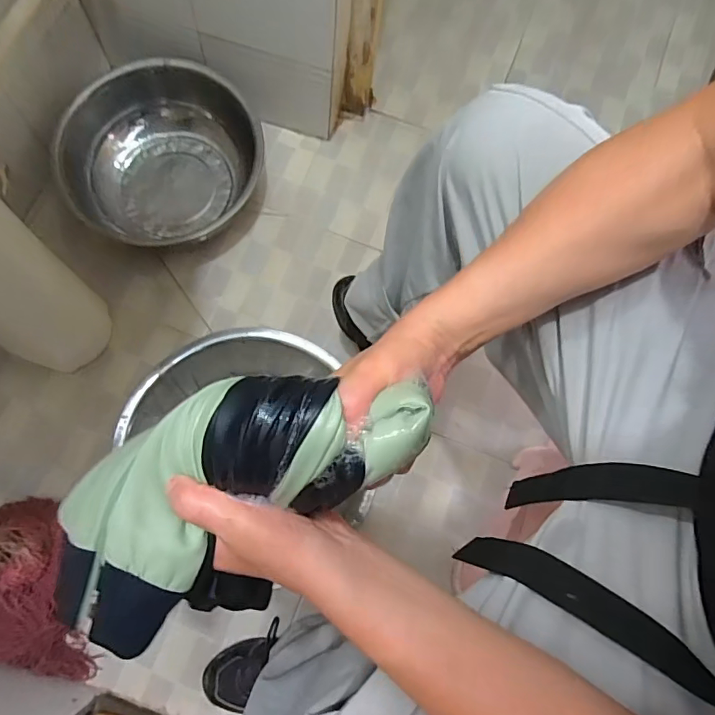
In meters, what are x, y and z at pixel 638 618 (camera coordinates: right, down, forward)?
(0.193, 0.182, 0.337)

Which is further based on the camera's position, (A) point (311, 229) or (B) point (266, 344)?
(A) point (311, 229)

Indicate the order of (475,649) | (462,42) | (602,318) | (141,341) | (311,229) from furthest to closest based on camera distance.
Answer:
(462,42) > (311,229) > (141,341) > (602,318) > (475,649)

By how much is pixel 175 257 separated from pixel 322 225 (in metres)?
0.292

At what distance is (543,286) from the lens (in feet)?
1.194

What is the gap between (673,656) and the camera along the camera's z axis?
0.322 meters

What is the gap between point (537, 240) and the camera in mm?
355

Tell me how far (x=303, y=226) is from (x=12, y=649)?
0.848m

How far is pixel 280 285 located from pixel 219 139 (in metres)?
0.331

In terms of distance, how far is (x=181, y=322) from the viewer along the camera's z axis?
0.880m

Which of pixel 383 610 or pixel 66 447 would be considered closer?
pixel 383 610

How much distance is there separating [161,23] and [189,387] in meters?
0.663

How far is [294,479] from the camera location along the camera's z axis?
0.298m

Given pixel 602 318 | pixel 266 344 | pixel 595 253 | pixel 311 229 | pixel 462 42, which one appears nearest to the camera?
pixel 595 253

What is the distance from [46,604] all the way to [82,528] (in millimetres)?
458

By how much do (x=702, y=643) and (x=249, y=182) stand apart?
0.864 m

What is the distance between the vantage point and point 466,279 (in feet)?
1.212

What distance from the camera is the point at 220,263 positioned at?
3.049 ft

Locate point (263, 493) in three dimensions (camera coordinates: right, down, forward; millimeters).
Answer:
(-64, 92, 316)

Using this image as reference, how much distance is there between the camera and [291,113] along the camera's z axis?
102.2 cm

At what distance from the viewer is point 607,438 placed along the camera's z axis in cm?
38.7

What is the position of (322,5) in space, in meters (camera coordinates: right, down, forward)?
(-0.062, -0.579, 0.866)

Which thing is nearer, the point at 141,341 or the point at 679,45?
the point at 141,341
